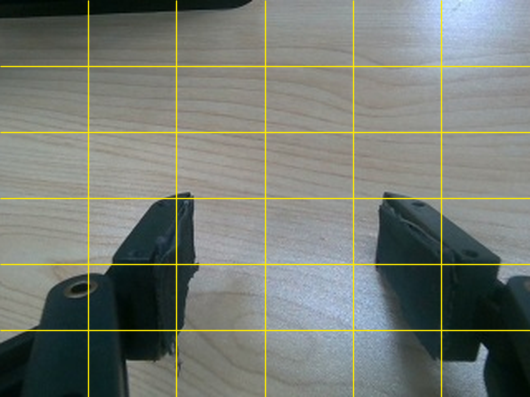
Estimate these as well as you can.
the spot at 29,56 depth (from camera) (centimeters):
24.1
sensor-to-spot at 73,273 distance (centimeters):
13.5
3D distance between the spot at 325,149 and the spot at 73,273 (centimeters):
10.8
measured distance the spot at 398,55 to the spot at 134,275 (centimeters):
14.8
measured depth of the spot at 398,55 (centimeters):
16.1
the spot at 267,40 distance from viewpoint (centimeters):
18.9
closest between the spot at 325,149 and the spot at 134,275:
spot at 134,275
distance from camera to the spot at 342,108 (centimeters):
15.2
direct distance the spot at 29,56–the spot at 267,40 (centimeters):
17.2
